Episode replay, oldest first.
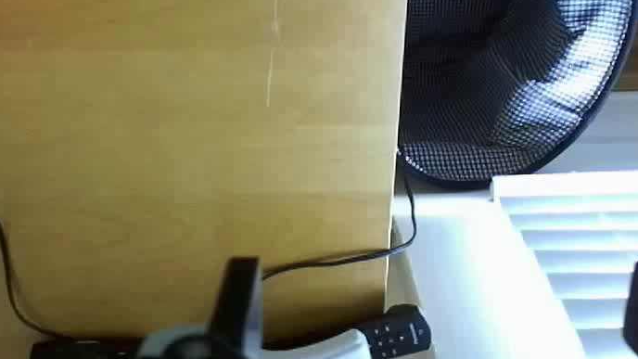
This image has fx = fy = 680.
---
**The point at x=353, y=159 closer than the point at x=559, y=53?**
yes

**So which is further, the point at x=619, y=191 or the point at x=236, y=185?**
the point at x=619, y=191

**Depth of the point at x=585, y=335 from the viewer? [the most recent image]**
approx. 67.5 centimetres

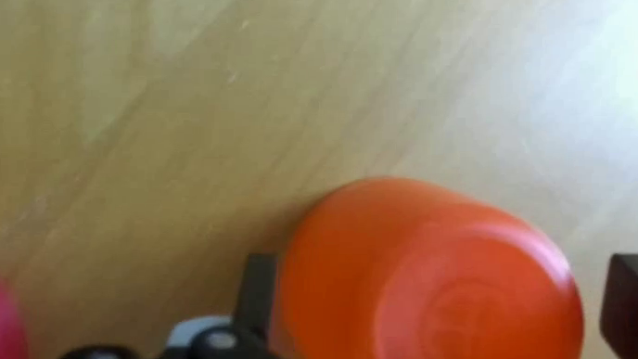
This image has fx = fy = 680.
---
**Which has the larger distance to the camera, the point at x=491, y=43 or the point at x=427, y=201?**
the point at x=491, y=43

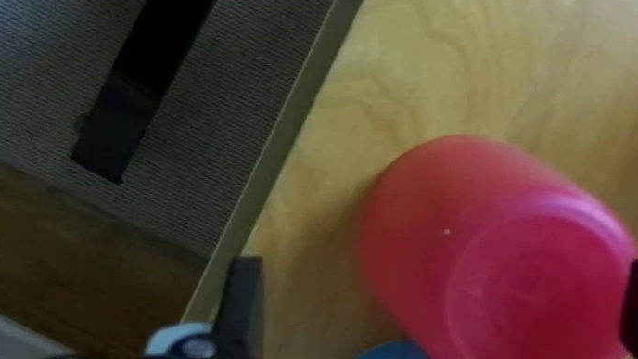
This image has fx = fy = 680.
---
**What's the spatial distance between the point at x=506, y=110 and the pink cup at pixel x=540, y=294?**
approx. 9.7 centimetres

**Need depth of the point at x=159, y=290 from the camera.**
approx. 103.5 centimetres

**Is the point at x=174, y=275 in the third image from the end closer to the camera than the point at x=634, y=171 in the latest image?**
no

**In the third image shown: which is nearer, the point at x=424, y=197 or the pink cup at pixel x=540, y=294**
the pink cup at pixel x=540, y=294

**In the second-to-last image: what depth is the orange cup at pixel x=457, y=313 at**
approx. 14.7 centimetres

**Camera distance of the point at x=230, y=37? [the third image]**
approx. 98.9 centimetres

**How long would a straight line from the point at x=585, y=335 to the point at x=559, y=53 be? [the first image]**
approx. 40.8 centimetres

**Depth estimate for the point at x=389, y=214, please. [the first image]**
approx. 58.1 centimetres

